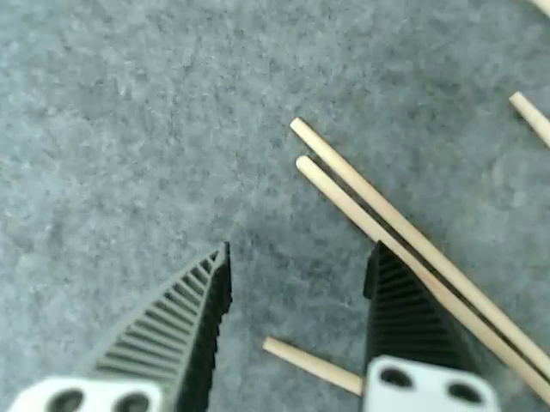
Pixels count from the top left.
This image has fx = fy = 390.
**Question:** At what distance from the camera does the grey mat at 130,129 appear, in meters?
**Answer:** 0.139

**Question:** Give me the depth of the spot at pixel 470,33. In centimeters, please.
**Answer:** 13.9

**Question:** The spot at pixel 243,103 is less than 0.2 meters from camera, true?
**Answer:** yes

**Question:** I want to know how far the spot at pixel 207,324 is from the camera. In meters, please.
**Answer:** 0.100

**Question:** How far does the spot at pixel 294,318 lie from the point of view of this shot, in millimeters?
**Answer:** 145

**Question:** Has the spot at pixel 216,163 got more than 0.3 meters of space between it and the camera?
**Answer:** no

